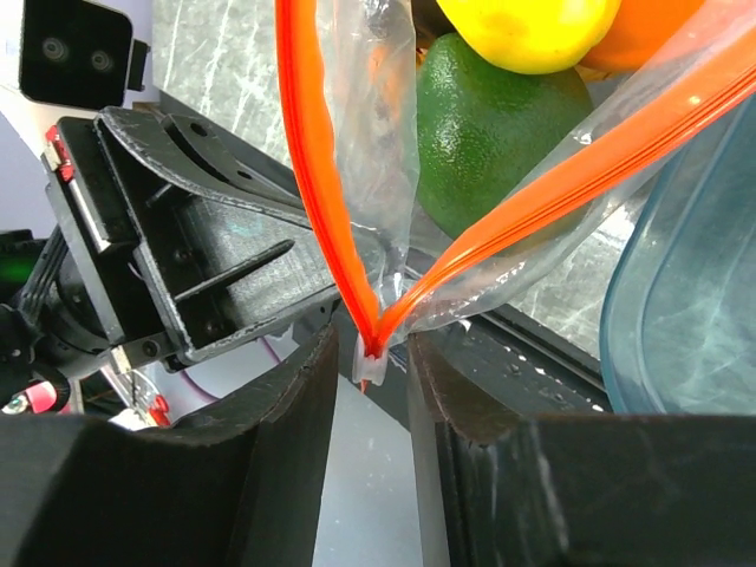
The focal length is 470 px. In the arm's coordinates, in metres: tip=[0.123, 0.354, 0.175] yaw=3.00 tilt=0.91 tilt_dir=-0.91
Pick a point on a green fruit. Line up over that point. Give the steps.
Green fruit: pixel (491, 121)
Going straight down, the gripper lands at: (370, 338)
Gap right in the image: about 0.021 m
Gap up in the image: about 0.067 m
Image right, in the arm's axes = (cos(yaw), sin(yaw)) = (cos(3.00), sin(3.00)) = (-0.990, 0.141)
Image up, in the arm's axes = (-sin(yaw), cos(yaw)) = (-0.141, -0.990)
Move = gap right * image right + gap up * image up = 0.021 * (-0.990, 0.141) + 0.067 * (-0.141, -0.990) = (-0.030, -0.063) m
Goal = tip + move = (0.123, 0.354) + (-0.030, -0.063) = (0.093, 0.291) m
Length of the move = sqrt((-0.030)^2 + (-0.063)^2) = 0.070 m
Lined up already (within 0.02 m)? 0.070 >= 0.02, so no
